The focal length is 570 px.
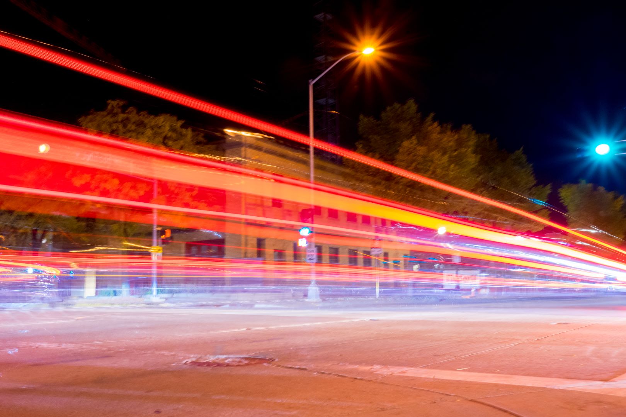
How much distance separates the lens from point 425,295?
1425 inches

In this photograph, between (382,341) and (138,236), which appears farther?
(138,236)

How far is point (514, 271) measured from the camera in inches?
1946

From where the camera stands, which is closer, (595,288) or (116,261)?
(116,261)

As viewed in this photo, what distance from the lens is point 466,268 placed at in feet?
123

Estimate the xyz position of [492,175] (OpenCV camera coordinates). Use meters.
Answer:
(13.94, -2.59, 44.53)

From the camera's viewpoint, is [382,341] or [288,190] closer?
[382,341]

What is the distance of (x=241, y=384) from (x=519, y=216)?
4275cm

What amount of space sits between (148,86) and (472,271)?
26.7 m

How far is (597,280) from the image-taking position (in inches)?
1916

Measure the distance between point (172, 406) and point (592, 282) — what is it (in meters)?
49.0

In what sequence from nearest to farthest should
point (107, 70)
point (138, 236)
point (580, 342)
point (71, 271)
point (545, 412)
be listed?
1. point (545, 412)
2. point (580, 342)
3. point (107, 70)
4. point (71, 271)
5. point (138, 236)

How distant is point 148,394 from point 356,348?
4307 millimetres

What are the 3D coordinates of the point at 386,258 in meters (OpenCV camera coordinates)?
(6.75, 4.55, 52.69)

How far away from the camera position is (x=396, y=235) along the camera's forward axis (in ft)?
138

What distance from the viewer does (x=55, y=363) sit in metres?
8.55

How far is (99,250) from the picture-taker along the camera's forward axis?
34.1 m

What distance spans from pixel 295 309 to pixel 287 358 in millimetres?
13124

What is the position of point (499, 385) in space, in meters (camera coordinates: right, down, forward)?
(2.20, 2.08, 6.77)

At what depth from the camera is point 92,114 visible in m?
32.2

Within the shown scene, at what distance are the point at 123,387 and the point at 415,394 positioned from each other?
11.2 ft

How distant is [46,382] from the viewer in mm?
7172

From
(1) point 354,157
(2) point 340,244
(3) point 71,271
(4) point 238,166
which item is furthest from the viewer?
(2) point 340,244
